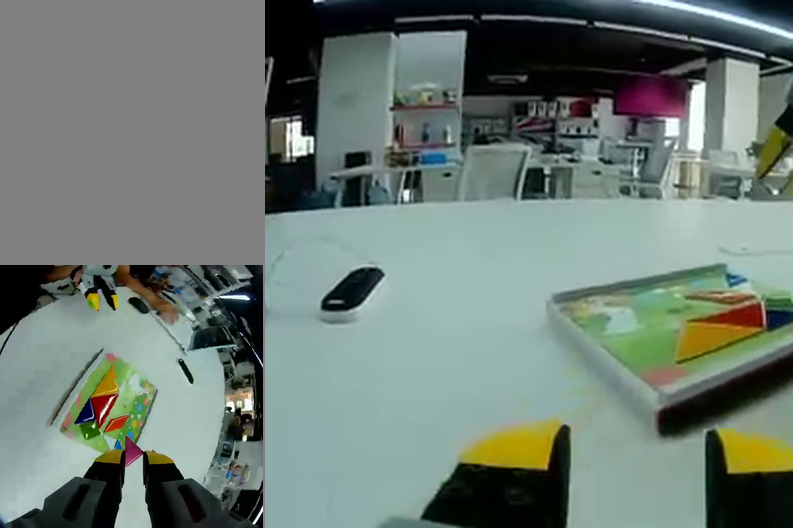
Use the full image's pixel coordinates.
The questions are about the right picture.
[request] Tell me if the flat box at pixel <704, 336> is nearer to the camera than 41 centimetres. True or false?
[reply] true
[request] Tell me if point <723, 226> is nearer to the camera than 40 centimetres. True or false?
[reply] false
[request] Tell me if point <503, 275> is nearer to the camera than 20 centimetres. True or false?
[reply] false
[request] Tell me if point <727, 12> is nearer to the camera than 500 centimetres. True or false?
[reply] true
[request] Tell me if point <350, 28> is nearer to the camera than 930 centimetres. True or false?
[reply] true
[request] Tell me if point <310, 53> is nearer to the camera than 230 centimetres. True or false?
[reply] false
